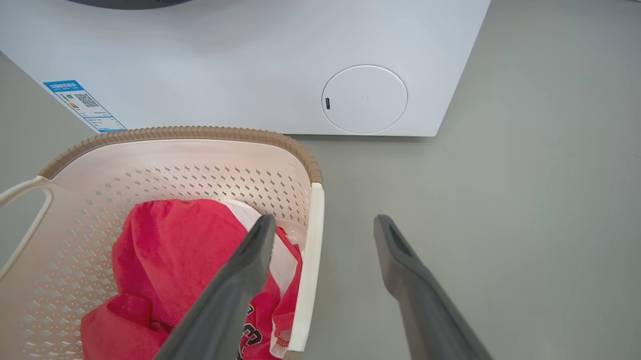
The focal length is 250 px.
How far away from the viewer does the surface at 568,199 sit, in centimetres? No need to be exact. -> roughly 33cm
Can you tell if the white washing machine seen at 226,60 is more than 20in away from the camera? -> no
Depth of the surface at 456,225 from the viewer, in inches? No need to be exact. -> roughly 13in
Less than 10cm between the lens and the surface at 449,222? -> no
